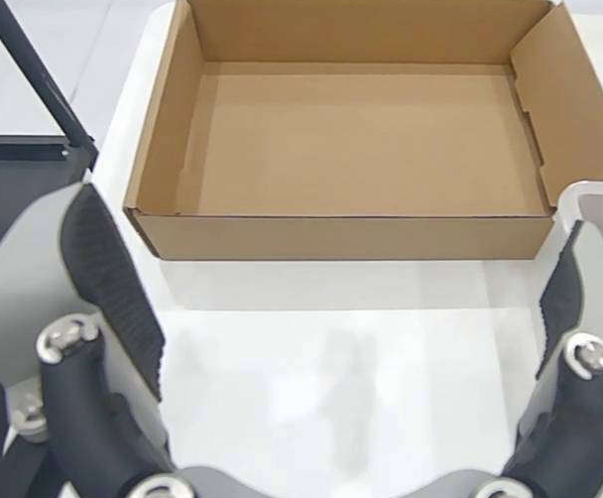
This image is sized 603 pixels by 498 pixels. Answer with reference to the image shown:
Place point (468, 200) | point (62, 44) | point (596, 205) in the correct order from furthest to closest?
point (62, 44)
point (468, 200)
point (596, 205)

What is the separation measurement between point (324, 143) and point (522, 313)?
0.636 feet

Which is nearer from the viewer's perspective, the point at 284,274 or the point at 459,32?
the point at 284,274

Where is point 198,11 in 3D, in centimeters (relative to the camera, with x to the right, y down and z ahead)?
(-8.5, -19.6, 37.5)

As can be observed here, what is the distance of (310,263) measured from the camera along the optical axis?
330 millimetres

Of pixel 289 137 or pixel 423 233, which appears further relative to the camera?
pixel 289 137

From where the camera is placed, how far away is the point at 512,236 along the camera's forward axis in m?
0.30

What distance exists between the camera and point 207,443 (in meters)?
0.28

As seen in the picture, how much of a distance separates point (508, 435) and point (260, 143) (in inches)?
10.55

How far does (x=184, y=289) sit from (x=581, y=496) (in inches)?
11.00

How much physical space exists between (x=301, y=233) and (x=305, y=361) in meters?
0.08

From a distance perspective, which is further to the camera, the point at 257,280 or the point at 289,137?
the point at 289,137

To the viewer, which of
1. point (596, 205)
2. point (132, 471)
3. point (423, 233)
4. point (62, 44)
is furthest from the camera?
point (62, 44)

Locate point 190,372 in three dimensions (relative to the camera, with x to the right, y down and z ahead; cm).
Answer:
(-6.7, 7.5, 29.9)

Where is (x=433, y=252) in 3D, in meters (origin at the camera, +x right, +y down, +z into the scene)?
(0.089, 0.002, 0.320)

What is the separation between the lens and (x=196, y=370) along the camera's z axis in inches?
11.79

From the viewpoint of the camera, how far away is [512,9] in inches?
14.98

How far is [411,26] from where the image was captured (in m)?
0.39

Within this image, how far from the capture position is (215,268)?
32.7 cm

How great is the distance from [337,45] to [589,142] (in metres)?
0.22

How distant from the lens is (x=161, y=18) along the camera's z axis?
43.4 centimetres

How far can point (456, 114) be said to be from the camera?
15.78 inches

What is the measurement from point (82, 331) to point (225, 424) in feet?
0.72
